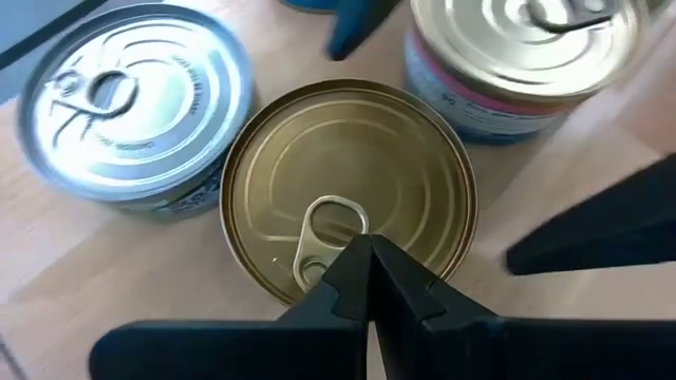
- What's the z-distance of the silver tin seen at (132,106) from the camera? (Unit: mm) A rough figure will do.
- 135 millimeters
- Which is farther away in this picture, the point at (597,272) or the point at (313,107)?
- the point at (597,272)
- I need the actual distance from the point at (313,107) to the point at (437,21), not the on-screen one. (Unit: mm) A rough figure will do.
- 71 millimeters
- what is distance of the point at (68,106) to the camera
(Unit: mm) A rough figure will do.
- 135 millimeters
